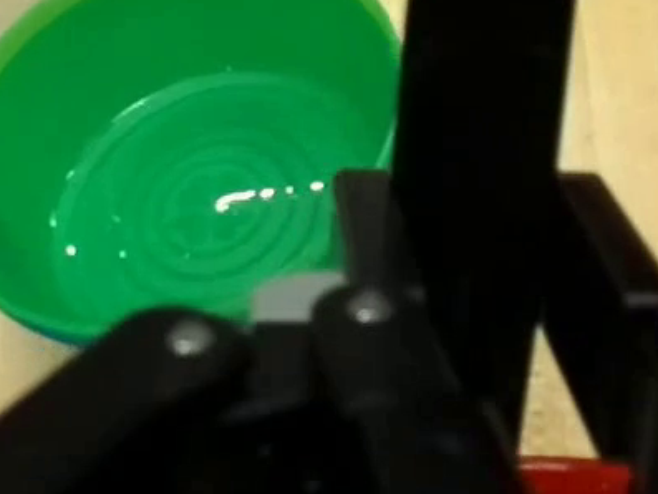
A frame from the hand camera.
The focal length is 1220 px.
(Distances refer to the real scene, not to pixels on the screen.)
Prompt: Give me the direct distance from the spot at pixel (72, 335) to the spot at pixel (67, 219).
Response: 71mm

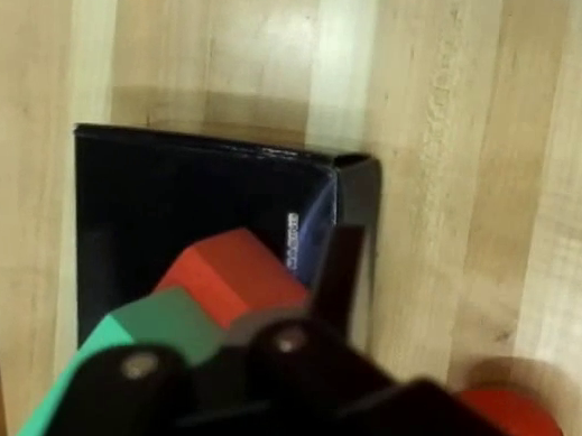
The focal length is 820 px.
Prompt: Give me the direct distance from the spot at pixel (410, 65) to the spot at pixel (501, 121).
Response: 45mm

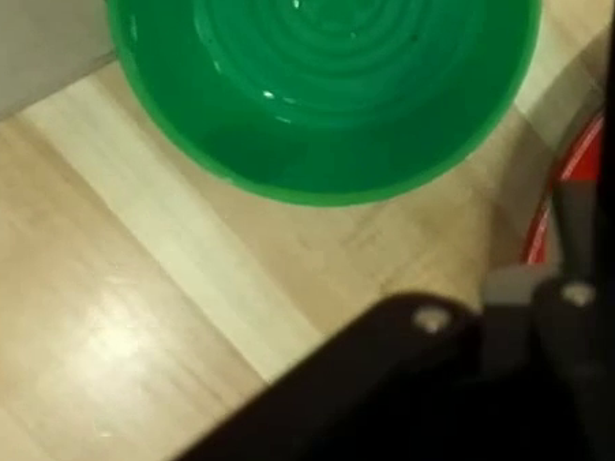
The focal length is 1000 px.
Prompt: Give me the direct distance from the spot at pixel (273, 14) to the spot at pixel (70, 205).
Response: 98mm

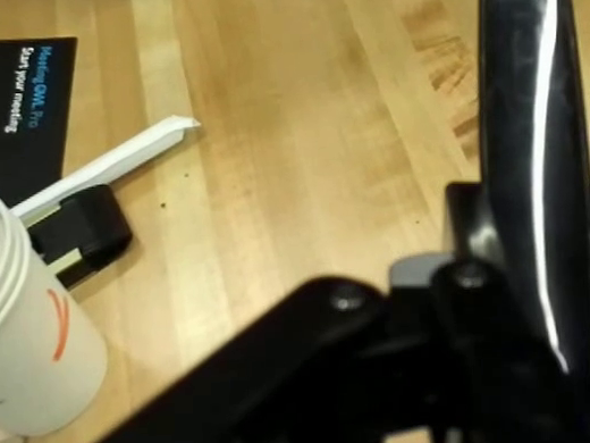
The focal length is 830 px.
Prompt: Give me the direct distance from the spot at pixel (468, 234) to the spot at pixel (148, 259).
Response: 312mm

